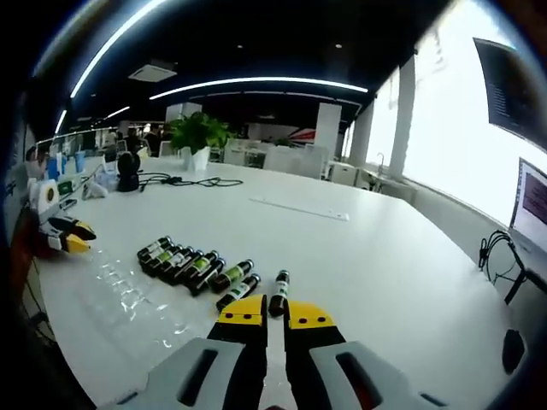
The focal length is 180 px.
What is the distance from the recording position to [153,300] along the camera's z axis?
6.01 inches

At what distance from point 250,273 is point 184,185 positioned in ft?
1.700

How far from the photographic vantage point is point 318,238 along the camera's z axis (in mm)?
368

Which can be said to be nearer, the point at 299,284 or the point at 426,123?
the point at 299,284

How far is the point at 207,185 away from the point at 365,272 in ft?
1.924

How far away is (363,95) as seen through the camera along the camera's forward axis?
3747 mm

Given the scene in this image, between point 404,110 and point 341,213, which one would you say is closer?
point 341,213

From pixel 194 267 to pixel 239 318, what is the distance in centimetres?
15.3

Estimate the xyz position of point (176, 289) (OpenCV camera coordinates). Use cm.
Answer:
(-12.9, 9.8, 18.0)

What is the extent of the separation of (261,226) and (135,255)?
259 millimetres

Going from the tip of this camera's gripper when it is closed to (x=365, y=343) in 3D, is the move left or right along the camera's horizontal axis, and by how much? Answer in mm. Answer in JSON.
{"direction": "right", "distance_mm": 79}

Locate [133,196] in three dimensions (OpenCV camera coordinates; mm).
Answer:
(-475, -47, 438)

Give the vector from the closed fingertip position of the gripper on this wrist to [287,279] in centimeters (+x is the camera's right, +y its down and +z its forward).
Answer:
(-0.3, 3.3, 9.1)

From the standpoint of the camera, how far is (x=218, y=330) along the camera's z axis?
0.243ft

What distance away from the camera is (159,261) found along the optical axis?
0.198m

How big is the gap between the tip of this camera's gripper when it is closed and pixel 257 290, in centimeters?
10.5

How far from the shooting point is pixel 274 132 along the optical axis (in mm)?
5405

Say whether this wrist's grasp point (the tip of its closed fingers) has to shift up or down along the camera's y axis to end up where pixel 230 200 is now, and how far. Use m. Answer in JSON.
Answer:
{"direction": "up", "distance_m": 0.085}

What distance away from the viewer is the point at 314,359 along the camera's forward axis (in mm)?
49

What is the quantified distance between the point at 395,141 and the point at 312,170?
177.1cm

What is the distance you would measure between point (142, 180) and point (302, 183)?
2.504ft

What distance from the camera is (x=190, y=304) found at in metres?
0.166

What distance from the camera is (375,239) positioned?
1.292ft

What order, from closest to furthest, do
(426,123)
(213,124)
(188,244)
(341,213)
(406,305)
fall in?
(406,305), (188,244), (341,213), (213,124), (426,123)

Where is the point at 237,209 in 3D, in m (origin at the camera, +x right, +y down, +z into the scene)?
(-0.115, -0.002, 0.461)

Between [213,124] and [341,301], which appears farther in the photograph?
[213,124]

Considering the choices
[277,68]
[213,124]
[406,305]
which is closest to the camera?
[406,305]
